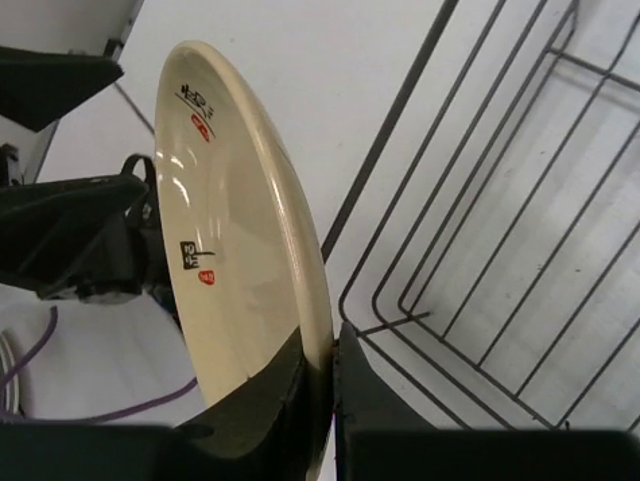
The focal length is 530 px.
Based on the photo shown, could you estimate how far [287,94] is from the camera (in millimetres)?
475

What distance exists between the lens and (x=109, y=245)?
0.437 meters

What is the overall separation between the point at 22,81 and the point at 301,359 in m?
0.287

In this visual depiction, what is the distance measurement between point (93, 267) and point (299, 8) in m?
0.277

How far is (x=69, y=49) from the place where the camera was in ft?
2.283

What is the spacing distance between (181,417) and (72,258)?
1.030 feet

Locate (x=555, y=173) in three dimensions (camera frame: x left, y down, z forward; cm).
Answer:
(-15.1, -4.3, 33.3)

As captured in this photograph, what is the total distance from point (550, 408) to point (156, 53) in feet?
1.716

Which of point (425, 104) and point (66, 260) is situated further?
point (425, 104)

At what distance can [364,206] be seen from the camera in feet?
1.386

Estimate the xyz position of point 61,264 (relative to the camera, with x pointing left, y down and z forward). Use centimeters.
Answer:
(14.2, 1.4, 29.6)

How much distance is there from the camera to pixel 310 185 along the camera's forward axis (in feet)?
1.501

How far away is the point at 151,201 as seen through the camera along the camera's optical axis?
1.808 feet

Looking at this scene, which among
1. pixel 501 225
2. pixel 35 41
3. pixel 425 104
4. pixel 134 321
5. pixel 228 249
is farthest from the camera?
pixel 35 41

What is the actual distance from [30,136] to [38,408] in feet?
1.260

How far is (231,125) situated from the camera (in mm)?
189

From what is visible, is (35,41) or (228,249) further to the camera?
(35,41)

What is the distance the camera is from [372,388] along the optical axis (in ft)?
0.309

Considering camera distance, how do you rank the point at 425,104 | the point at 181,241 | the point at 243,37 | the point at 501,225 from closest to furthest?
the point at 181,241
the point at 501,225
the point at 425,104
the point at 243,37

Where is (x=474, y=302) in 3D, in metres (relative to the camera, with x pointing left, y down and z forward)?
(-0.109, 0.044, 0.364)

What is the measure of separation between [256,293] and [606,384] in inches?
9.39

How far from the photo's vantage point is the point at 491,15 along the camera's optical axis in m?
0.361

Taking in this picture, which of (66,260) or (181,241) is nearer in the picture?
(181,241)
